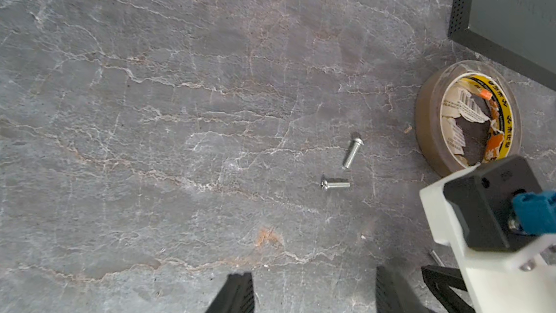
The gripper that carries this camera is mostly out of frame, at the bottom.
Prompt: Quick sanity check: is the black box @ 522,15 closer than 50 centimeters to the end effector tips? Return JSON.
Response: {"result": true}

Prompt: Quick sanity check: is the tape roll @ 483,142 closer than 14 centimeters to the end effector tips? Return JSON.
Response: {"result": false}

